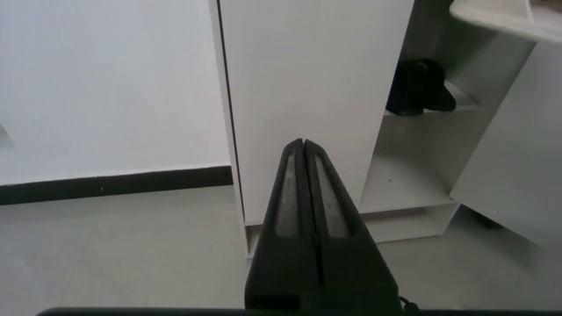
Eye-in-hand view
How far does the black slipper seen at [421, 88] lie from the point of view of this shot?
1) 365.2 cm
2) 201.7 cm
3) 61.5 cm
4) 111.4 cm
3

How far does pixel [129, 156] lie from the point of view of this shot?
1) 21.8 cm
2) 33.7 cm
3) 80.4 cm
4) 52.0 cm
3

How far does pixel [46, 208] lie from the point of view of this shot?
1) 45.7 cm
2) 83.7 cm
2

